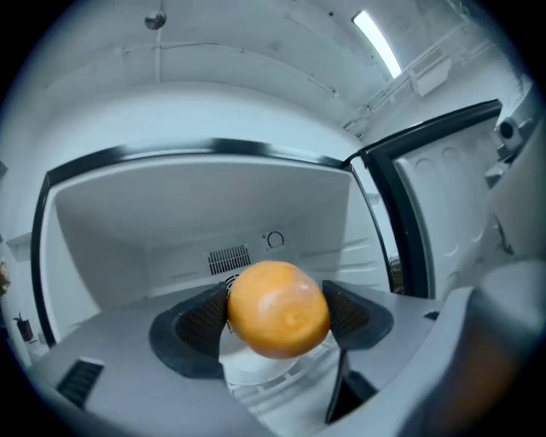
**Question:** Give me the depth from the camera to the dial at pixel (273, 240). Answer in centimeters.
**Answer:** Roughly 32.6 cm.

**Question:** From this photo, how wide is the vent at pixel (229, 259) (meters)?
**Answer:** Roughly 0.051 m.

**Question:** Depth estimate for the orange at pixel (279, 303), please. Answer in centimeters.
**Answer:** Roughly 6.2 cm.

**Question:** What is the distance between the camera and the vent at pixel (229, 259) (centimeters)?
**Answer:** Roughly 26.5 cm.

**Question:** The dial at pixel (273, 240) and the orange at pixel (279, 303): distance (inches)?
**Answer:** Roughly 10.4 in.

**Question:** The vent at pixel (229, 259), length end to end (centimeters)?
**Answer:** Roughly 8.7 cm.

